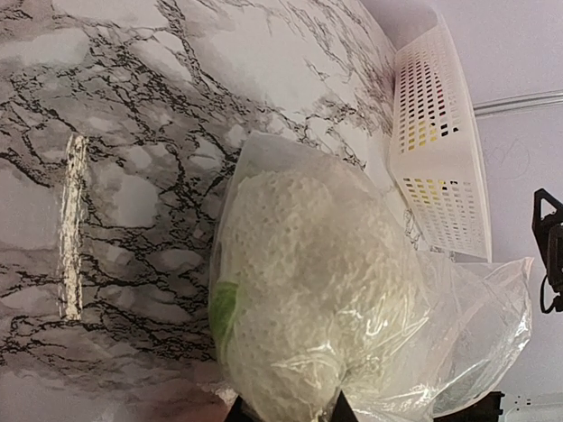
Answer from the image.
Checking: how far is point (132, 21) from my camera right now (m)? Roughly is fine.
From where the picture was taken, point (132, 21) is about 0.11 m away.
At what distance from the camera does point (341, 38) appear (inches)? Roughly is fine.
The distance from the camera to point (341, 38) is 11 in.
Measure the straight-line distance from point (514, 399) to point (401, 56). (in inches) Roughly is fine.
Going straight from point (514, 399) to point (401, 56) covers 29 in.
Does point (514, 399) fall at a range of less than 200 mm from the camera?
No
